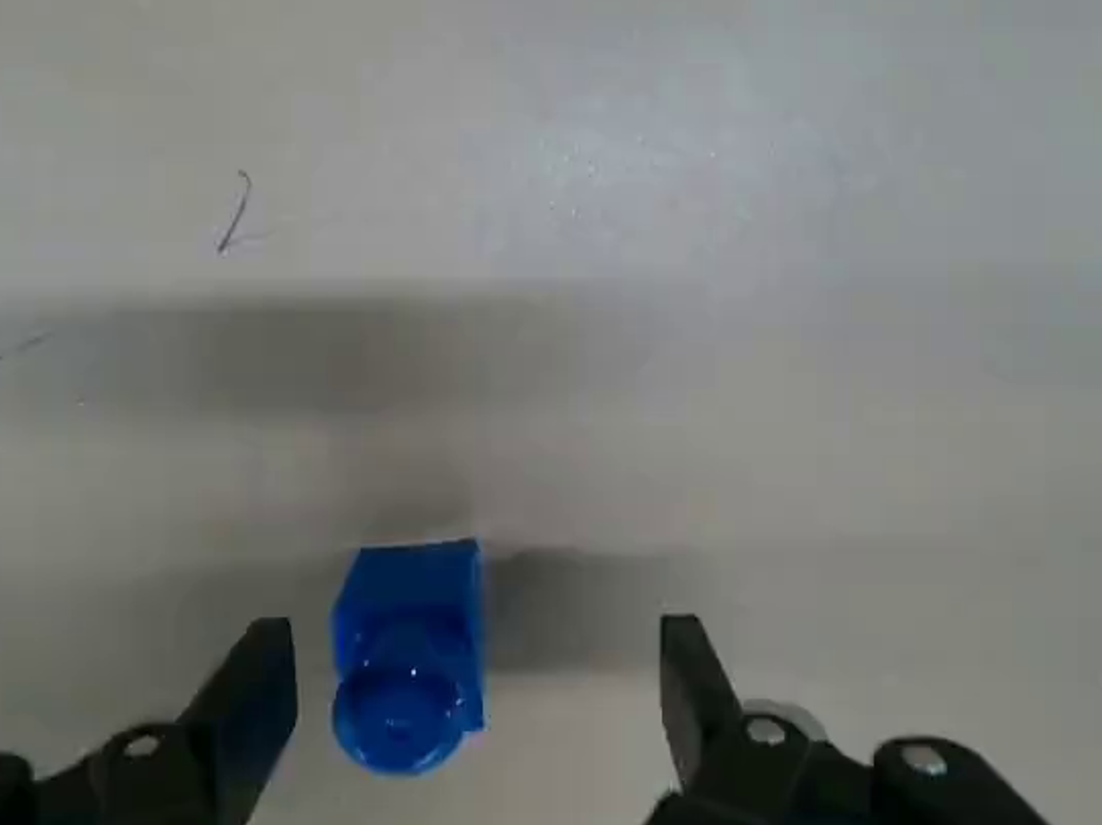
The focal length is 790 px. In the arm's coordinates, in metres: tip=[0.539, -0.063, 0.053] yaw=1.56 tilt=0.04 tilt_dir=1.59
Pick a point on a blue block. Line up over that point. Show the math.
Blue block: at (406, 652)
Where the gripper would land: (484, 600)
Gap right in the image ≈ -0.015 m
Gap up in the image ≈ -0.001 m
Image right, in the arm's axes = (cos(yaw), sin(yaw)) = (cos(1.56), sin(1.56)) = (0.011, 1.000)
Image up, in the arm's axes = (-sin(yaw), cos(yaw)) = (-1.000, 0.011)
Move = gap right * image right + gap up * image up = -0.015 * (0.011, 1.000) + (-0.001) * (-1.000, 0.011) = (0.001, -0.015) m
Target = tip + move = (0.539, -0.063) + (0.001, -0.015) = (0.540, -0.078) m
Distance to move = sqrt(0.001^2 + (-0.015)^2) = 0.015 m
Lined up already (within 0.02 m)? 0.015 < 0.02, so yes
